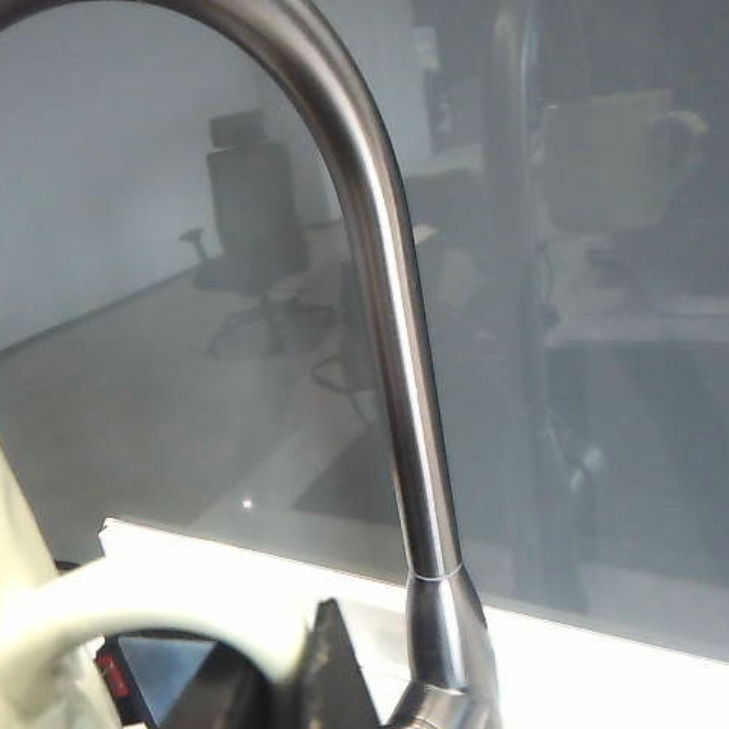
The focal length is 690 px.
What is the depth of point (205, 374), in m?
0.434
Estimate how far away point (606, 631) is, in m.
0.366
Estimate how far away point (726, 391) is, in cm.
28.7
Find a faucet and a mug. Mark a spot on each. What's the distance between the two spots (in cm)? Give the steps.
Faucet: pixel (451, 675), depth ≈ 31.2 cm
Mug: pixel (620, 151), depth ≈ 26.8 cm
Difference in the image plane ≈ 23.0 cm
Depth difference = 31.2 - 26.8 = 4.4 cm
Total distance = sqrt(difference in the image plane^2 + depth difference^2) = sqrt(23.0^2 + 4.4^2) = 23.4 cm
